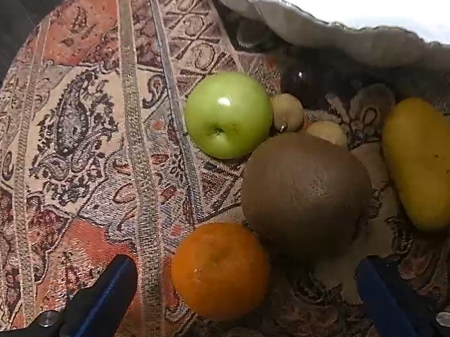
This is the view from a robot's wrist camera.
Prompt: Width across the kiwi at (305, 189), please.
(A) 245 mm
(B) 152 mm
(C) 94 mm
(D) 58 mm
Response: D

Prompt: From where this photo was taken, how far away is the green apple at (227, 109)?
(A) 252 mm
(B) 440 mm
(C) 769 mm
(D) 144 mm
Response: D

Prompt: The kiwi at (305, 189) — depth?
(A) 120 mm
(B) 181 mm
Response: A

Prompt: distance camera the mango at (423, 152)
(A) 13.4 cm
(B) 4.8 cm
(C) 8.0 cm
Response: A

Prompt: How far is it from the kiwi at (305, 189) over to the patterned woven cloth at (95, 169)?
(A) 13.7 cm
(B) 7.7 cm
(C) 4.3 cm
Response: A

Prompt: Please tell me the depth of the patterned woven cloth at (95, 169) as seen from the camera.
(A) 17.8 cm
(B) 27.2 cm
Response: A

